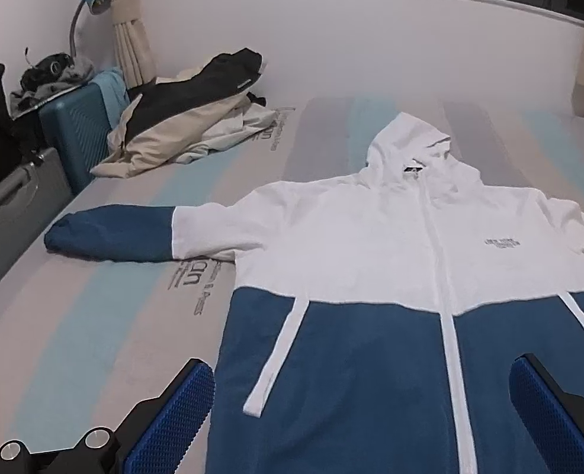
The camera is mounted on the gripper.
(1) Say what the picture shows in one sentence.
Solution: The picture shows a two-tone zip-up jacket laid out on a striped bed, with other clothes and luggage behind it.
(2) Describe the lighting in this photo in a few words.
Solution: Soft, even indoor lighting
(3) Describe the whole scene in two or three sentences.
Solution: A white and dark blue hooded jacket is spread out on a striped bed, with one sleeve stretched out to the left. Behind it lies a pile of beige and black clothing, next to a teal suitcase at the left. Parts of a gripper show at the bottom corners, and a pale wall is in the background.
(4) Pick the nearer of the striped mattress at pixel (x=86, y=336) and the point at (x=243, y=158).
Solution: The closer one is the striped mattress at pixel (x=86, y=336).
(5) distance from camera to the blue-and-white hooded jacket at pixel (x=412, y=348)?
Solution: That's 0.367 meters.
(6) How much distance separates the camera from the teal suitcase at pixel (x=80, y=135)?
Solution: I'd say 0.931 meters.
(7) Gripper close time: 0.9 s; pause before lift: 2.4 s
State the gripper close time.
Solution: The gripper close time is 0.9 s.
